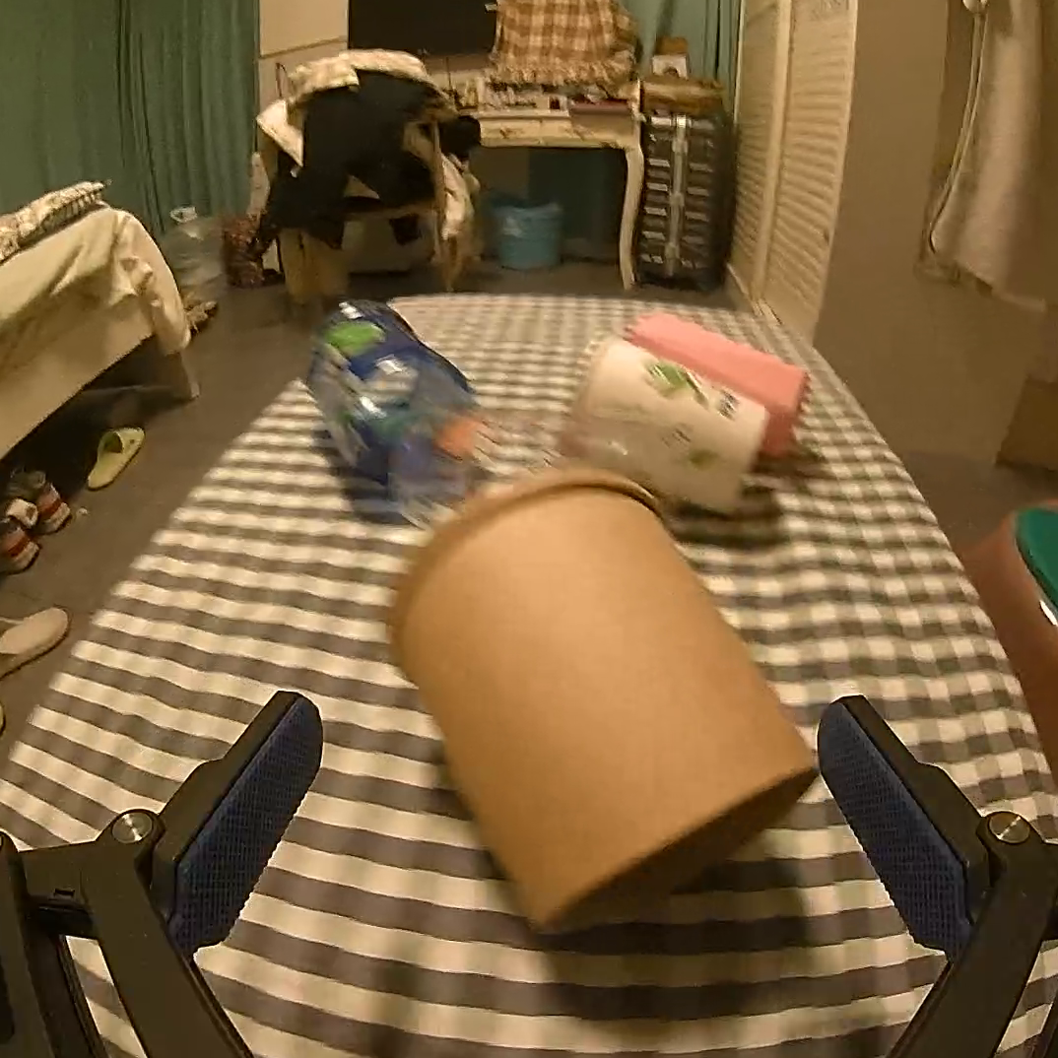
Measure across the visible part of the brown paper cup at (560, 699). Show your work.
Physical size ≈ 6.9 cm
Edge pixels: (449, 764), (718, 610)
Apparent size = √((718 − 449)² + (764 − 610)²) = 310 px
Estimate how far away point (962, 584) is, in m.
0.230
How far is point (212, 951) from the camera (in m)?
0.111
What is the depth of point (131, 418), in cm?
135.9
